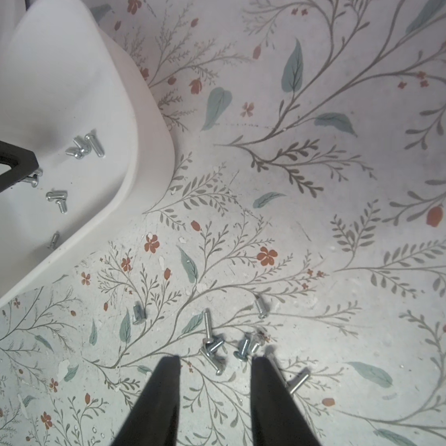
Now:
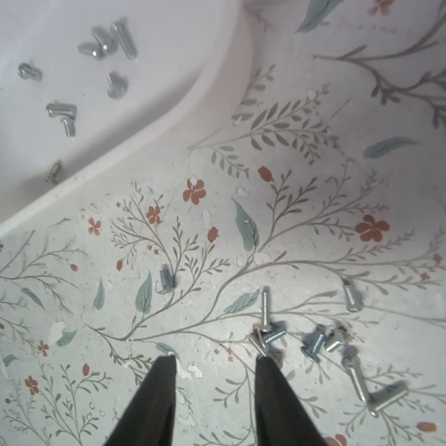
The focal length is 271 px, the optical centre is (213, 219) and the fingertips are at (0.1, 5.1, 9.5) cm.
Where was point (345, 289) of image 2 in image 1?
[256, 302]
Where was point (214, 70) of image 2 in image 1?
[134, 158]
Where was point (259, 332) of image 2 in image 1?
[205, 344]
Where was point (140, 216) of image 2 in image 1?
[116, 266]
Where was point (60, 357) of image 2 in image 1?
[67, 391]
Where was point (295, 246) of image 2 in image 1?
[222, 275]
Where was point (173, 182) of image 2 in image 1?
[137, 238]
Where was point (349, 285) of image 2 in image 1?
[259, 299]
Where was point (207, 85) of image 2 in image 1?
[133, 168]
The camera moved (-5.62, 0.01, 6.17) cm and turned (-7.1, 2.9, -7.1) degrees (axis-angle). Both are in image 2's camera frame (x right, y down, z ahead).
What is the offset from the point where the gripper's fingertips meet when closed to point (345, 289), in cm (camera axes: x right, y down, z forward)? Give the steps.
Match in image 1: (256, 302)
Lens distortion: small
With the camera's turn undone = (256, 302) rotated by (7.1, -2.9, 7.1) degrees = (233, 270)
Shift in x = 233 − 345 = -112 px
Pixels from centre = 233 − 213 = 20 px
Depth = (focal length × move right − pixels from centre × move ahead) ÷ shift = (271 × (-5.62) − 20 × 6.17) ÷ (-112) = (-1523.02 − 123.4) ÷ (-112) = -1646.42 ÷ (-112) = 14.7 cm
Right of the camera ≈ 7.2 cm
Down from the camera ≈ 3.5 cm
Offset = (right, down, depth) − fingertips = (7.2, 3.5, 14.7) − (0.1, 5.1, 9.5) = (7.1, -1.6, 5.2) cm
If I closed now, would that point be between the fingertips? no
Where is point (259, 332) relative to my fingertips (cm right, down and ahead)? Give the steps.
Match in image 1: (205, 344)
Lens distortion: small
With the camera's turn undone = (205, 344) rotated by (7.1, -2.9, 7.1) degrees = (179, 303)
Shift in x = 179 − 259 = -80 px
Pixels from centre = 179 − 213 = -34 px
Depth = (focal length × move right − pixels from centre × move ahead) ÷ shift = (271 × (-5.62) − (-34) × 6.17) ÷ (-80) = (-1523.02 − (-209.78)) ÷ (-80) = -1313.24 ÷ (-80) = 16.4 cm
Right of the camera ≈ 2.8 cm
Down from the camera ≈ 6.4 cm
Offset = (right, down, depth) − fingertips = (2.8, 6.4, 16.4) − (0.1, 5.1, 9.5) = (2.7, 1.3, 6.9) cm
If I closed now, would that point be between the fingertips? no
